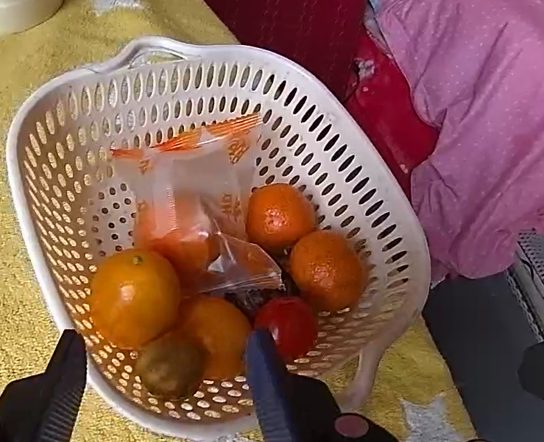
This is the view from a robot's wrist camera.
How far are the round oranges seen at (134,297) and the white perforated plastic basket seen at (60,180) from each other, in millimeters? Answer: 82 millimeters
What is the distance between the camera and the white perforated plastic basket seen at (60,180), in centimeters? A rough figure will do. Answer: 20 centimeters
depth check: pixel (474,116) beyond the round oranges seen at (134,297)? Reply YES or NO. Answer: YES
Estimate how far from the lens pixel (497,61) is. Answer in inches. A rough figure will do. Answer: 34 inches
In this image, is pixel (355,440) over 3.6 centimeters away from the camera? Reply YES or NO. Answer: YES
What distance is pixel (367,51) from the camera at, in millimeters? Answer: 1201 millimeters
